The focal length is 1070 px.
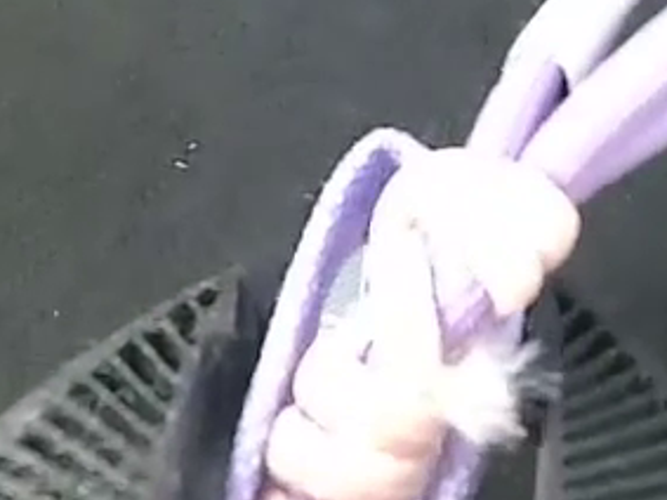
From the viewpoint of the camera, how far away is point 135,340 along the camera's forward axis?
0.393ft

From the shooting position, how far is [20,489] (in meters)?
0.096

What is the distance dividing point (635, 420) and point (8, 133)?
0.930 feet

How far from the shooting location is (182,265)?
1.081 feet

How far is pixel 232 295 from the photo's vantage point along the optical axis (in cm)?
12.9

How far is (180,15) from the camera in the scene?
1.105 feet

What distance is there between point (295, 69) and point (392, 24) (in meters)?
0.033

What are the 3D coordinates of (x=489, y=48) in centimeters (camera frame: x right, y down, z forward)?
(4.6, -5.9, 31.0)

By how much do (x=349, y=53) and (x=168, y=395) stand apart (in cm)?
22.5

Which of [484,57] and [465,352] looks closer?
[465,352]

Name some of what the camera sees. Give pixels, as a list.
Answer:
- pouch (413, 215)

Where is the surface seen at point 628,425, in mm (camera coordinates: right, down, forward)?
(29, 17, 106)

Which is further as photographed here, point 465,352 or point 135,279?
point 135,279

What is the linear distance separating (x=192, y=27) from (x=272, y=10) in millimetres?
27

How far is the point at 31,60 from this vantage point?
0.349 metres

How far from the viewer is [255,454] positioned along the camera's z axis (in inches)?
5.06

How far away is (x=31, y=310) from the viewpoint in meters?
0.342
